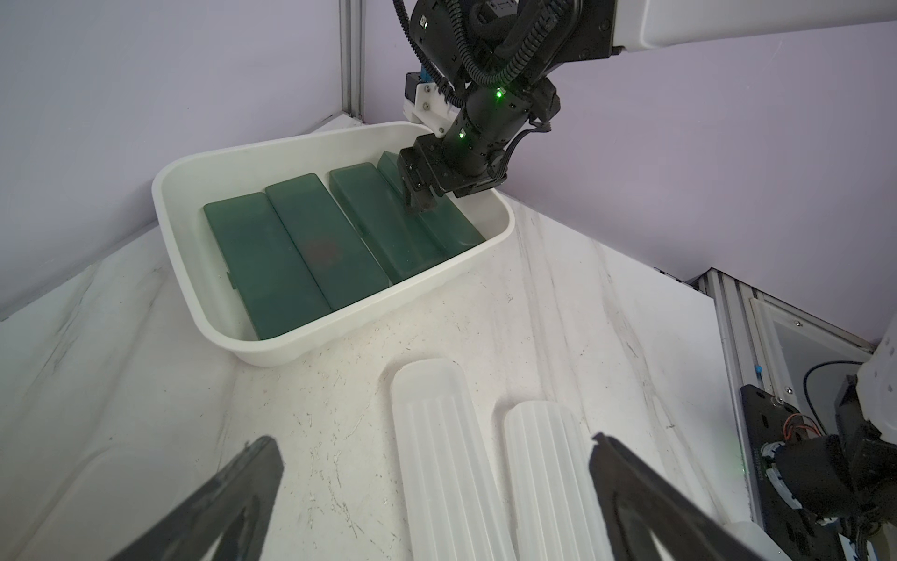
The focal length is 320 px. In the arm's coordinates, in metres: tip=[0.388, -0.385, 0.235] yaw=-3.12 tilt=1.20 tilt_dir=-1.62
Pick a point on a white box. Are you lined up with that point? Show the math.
White box: at (340, 319)
Going straight down, the gripper lands at: (391, 527)
Error right in the image: about -0.063 m
Error up in the image: about 0.130 m
Image right, in the arm's axes = (cos(yaw), sin(yaw)) = (cos(-3.12), sin(-3.12)) = (-1.000, -0.022)
Image up, in the arm's axes = (-sin(yaw), cos(yaw)) = (0.022, -1.000)
Move = error right * image right + error up * image up = -0.063 * (-1.000, -0.022) + 0.130 * (0.022, -1.000) = (0.066, -0.129) m
Goal = tip + move = (0.388, -0.385) + (0.066, -0.129) = (0.454, -0.514) m
Distance to move = sqrt(0.066^2 + (-0.129)^2) = 0.145 m
Lined up (within 0.02 m)? 0.145 >= 0.02, so no
